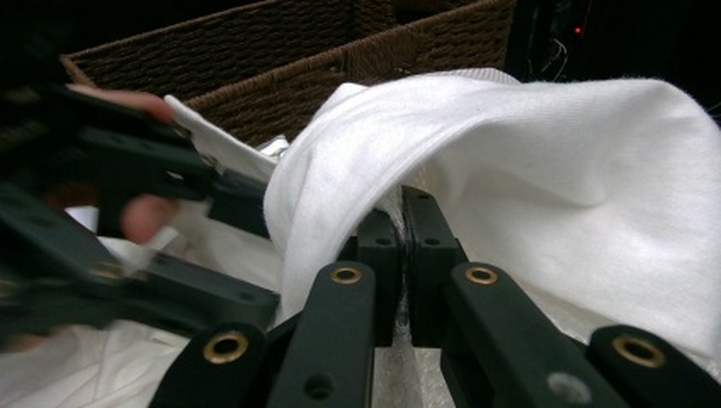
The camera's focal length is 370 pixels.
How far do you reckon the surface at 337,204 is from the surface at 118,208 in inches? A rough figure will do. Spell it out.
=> Four inches.
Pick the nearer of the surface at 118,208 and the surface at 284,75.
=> The surface at 118,208.
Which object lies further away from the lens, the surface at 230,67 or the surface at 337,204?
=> The surface at 230,67.
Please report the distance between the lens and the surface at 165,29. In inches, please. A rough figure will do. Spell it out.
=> Sixteen inches.
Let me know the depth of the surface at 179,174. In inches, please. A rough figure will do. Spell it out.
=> Six inches.
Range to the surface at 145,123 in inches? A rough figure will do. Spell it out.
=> Six inches.
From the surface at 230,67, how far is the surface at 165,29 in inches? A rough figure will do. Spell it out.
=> Three inches.
